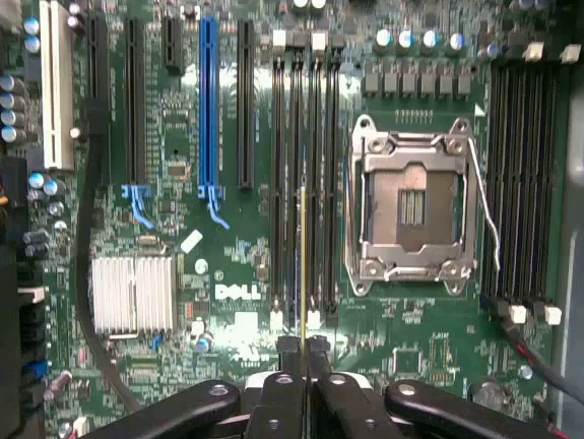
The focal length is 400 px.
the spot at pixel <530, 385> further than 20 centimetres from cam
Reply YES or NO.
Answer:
YES
